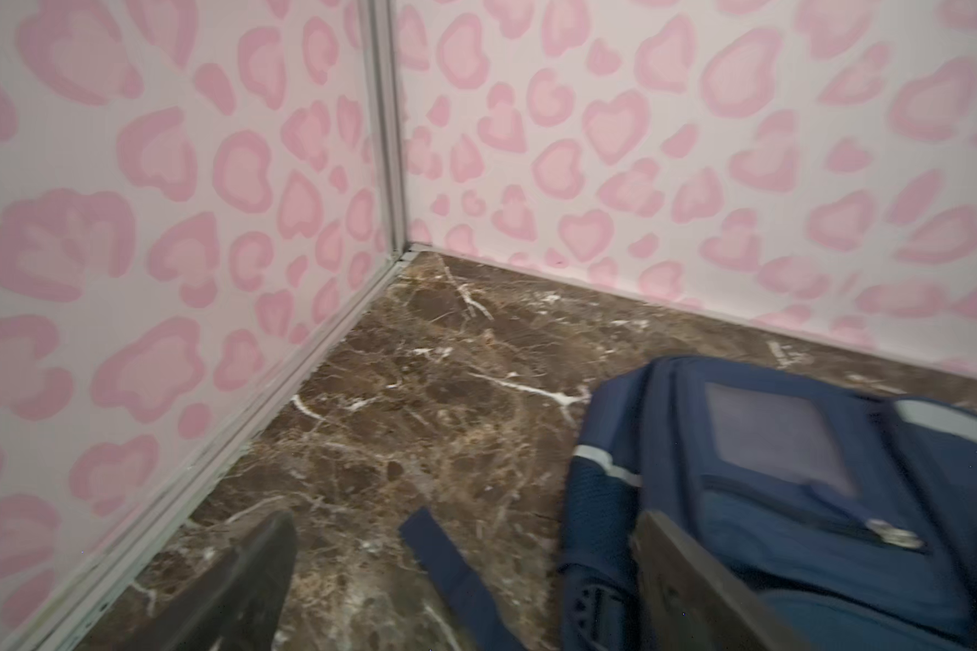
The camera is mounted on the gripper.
Judging by the wrist camera, the tool tip reaches alignment with the bag strap near (456,581) by moving down.
Along where the gripper points, the separation between its tips and the bag strap near (456,581) is 9 cm.
